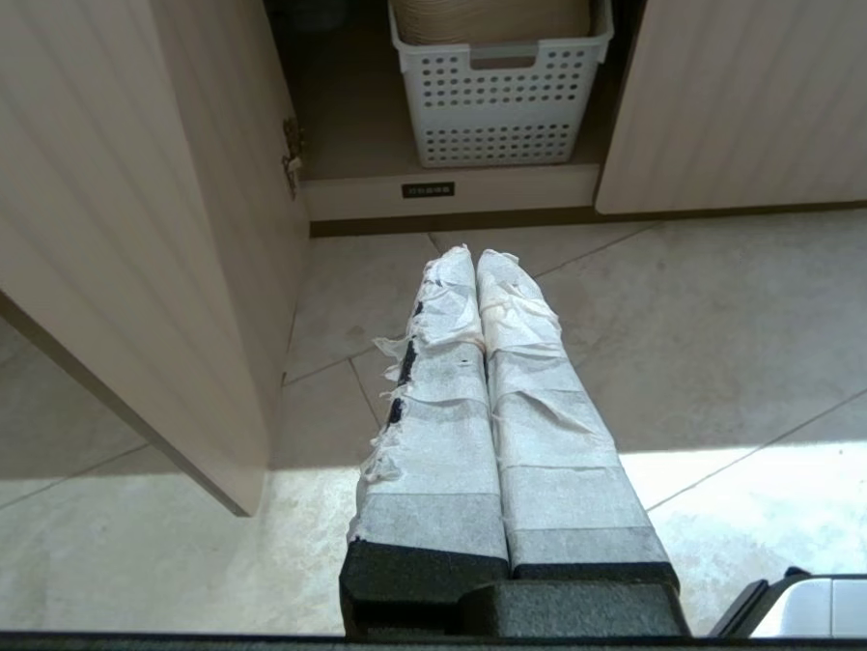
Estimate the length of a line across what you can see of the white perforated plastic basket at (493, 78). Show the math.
Real size: about 24.4 cm
Endpoints: (407, 97), (604, 54)
Apparent size = sqrt((604 - 407)^2 + (97 - 54)^2) = 202 px
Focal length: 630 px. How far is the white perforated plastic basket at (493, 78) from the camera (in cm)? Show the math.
Distance = focal length * real size / apparent size = 630 * 24.4 / 202 = 76.1 cm
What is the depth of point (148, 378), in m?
0.443
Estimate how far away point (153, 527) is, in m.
0.721
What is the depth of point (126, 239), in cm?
41.6
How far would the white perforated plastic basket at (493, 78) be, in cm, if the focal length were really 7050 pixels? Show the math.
Distance = focal length * real size / apparent size = 7050 * 24.4 / 202 = 851.6 cm
